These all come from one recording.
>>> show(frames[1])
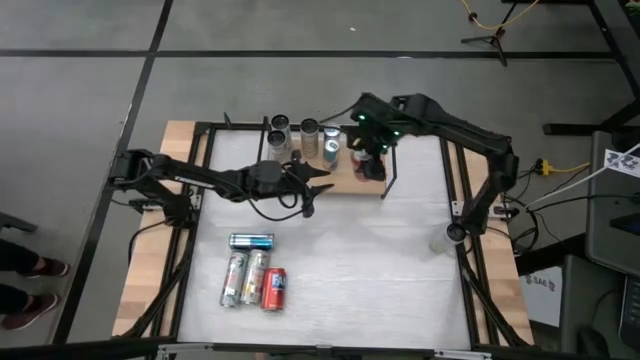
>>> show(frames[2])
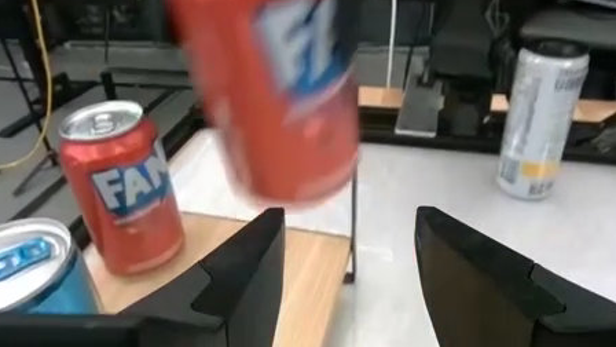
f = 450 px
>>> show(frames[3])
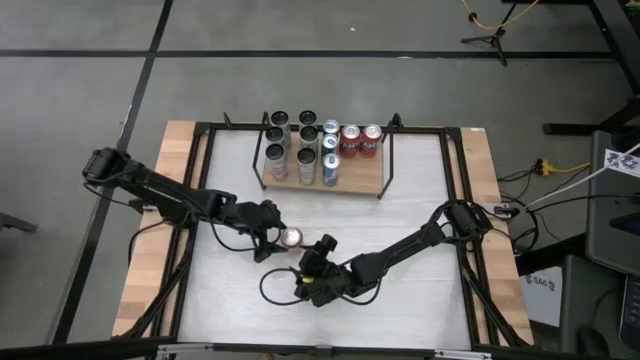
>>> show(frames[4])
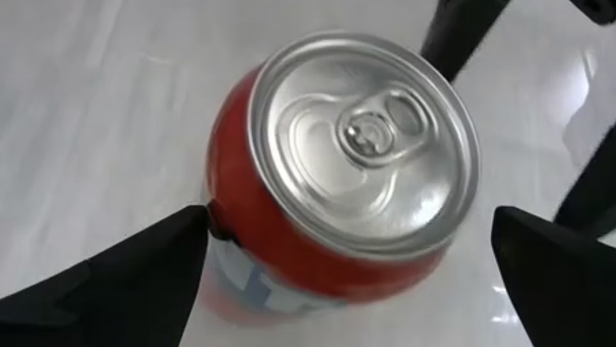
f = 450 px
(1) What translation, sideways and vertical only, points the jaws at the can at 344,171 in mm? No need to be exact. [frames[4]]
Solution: 3mm to the left and 22mm up in the end effector's frame.
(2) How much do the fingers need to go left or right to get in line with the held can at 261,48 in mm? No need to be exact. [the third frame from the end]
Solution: My estimate is 25mm to the left.
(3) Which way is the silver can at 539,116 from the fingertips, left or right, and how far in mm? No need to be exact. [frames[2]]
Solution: It's 200mm to the right.
